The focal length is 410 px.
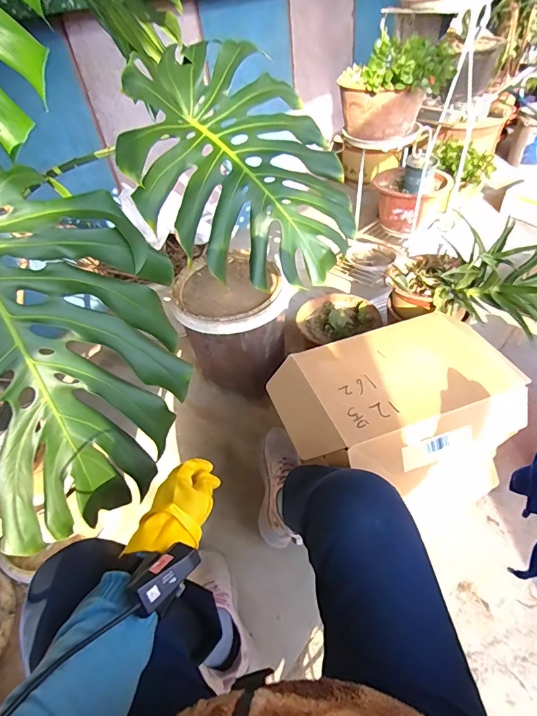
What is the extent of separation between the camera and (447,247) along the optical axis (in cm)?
103.5

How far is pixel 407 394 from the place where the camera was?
2.397 ft

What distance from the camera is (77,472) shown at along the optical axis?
23.84 inches

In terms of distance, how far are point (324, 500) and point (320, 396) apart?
0.240 metres

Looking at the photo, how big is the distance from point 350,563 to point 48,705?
0.295 meters

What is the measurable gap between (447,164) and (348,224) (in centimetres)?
113.6

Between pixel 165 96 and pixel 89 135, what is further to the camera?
pixel 89 135

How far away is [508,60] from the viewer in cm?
207.2

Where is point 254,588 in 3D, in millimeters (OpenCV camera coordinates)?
(-28, 473, 836)

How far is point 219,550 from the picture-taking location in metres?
0.873

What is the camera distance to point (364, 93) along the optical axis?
108.9cm

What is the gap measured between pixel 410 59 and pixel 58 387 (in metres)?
1.092

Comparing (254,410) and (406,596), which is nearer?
(406,596)

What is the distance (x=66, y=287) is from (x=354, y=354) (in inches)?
20.64

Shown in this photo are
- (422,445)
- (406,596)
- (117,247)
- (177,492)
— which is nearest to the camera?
(406,596)

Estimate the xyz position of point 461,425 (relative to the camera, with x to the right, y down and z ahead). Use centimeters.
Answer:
(33.6, 11.7, 70.8)

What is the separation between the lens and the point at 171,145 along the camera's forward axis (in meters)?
0.656

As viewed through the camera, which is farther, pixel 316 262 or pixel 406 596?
pixel 316 262

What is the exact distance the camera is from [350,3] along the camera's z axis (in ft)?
5.865

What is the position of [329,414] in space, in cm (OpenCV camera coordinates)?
(10.6, 9.9, 70.9)

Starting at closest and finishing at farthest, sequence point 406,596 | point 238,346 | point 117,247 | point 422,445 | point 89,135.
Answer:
point 406,596
point 117,247
point 422,445
point 238,346
point 89,135

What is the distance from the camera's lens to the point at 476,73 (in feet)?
4.259

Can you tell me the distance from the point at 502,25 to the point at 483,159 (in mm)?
986
